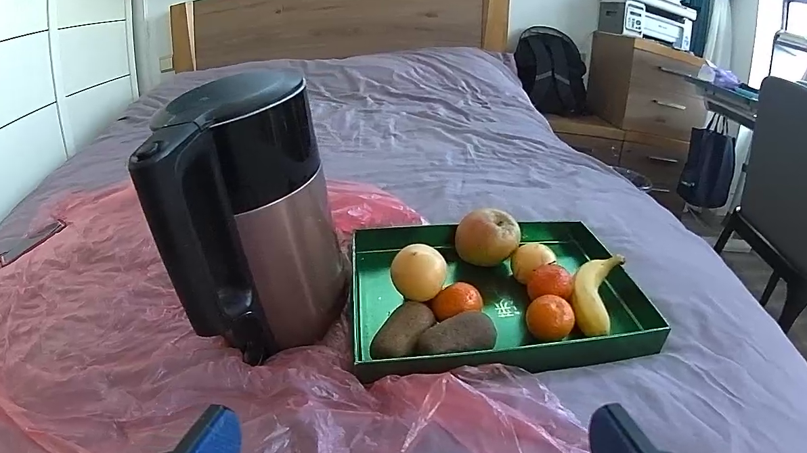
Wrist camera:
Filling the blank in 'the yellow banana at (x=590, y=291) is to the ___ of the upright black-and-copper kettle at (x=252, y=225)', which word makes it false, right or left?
left
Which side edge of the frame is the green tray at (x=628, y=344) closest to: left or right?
right
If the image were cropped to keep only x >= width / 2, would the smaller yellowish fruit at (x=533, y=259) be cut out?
no
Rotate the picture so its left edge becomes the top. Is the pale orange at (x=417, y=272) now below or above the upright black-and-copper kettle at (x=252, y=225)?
below
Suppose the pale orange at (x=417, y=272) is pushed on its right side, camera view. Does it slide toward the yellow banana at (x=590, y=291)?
no
